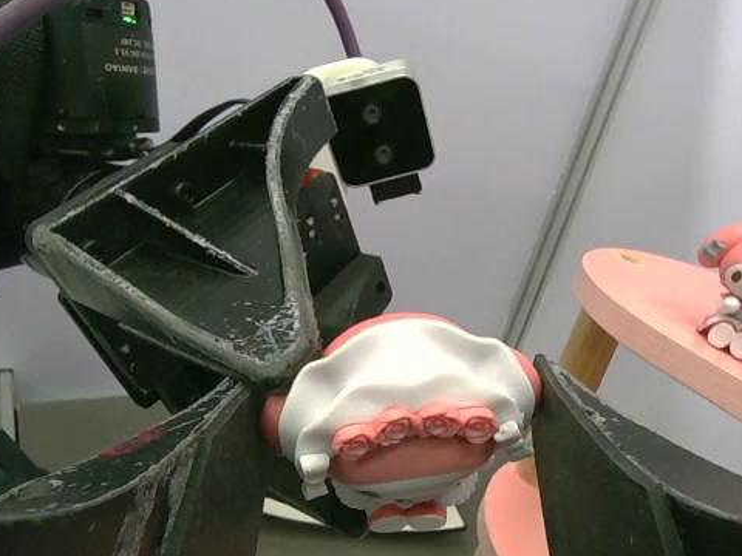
Grasp planning: width of the white-capped pink toy seen at (410, 403)? Answer: My estimate is 49 mm.
How far away from the viewer does the white-capped pink toy seen at (410, 403) sit? Answer: Around 109 mm.
